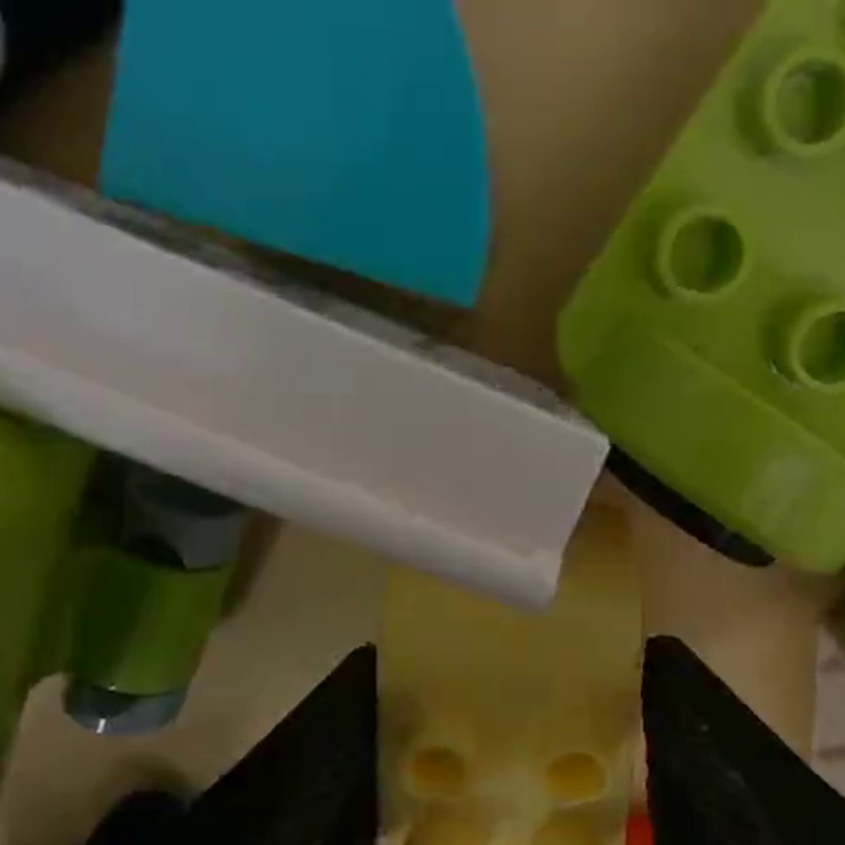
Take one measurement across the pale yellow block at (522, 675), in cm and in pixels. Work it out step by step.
Actual size: about 3.1 cm
Opposite edges: (381, 675), (639, 675)
Size in the image = 639 - 381 = 258 px
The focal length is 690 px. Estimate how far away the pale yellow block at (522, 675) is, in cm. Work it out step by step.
Depth = focal length * actual size / size in the image = 690 * 3.1 / 258 = 8.3 cm
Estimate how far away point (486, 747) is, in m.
0.080
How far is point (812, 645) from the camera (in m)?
0.103
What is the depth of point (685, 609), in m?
0.101
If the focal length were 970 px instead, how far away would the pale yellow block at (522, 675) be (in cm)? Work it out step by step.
Depth = focal length * actual size / size in the image = 970 * 3.1 / 258 = 11.7 cm
